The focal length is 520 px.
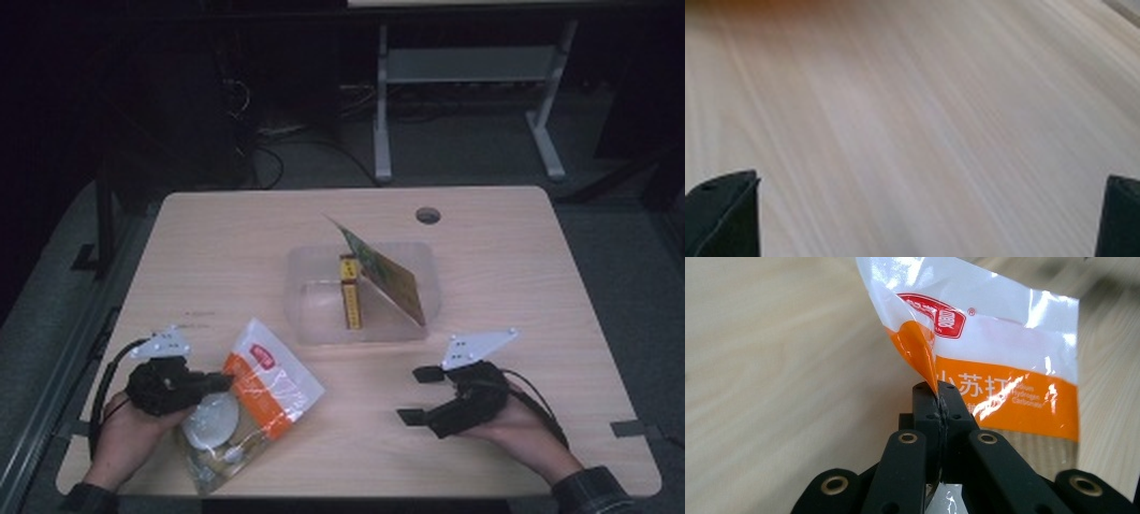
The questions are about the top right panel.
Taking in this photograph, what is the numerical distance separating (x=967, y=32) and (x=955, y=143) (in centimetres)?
5.8

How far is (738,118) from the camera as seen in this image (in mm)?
208

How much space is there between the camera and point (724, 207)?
3.14 inches

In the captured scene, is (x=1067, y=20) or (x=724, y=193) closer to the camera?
(x=724, y=193)

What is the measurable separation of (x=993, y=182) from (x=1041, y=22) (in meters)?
0.08

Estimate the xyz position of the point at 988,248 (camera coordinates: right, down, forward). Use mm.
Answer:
(23, 37, 157)

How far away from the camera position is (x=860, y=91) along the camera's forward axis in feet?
0.68

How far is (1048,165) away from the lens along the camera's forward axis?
0.566ft

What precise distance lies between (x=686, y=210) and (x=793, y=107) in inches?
5.16

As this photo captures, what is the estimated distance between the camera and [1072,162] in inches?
6.77

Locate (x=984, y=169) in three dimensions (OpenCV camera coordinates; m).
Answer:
(0.024, 0.014, 0.175)

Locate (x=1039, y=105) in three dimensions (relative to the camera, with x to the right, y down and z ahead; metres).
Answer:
(0.045, -0.008, 0.189)

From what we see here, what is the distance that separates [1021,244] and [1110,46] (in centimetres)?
8.9

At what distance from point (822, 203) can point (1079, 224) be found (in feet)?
0.27

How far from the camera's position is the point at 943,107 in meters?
0.20

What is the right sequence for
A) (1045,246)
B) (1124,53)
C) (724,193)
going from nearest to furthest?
(724,193)
(1045,246)
(1124,53)

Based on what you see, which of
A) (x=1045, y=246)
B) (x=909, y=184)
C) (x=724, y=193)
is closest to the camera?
(x=724, y=193)

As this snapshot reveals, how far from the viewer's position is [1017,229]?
0.524ft

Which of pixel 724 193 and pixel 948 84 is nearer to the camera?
pixel 724 193

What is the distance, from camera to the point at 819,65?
0.22 m

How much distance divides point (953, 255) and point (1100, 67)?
9.1 cm

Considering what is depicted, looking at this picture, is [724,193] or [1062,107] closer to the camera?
[724,193]

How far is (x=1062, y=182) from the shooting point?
0.17 metres
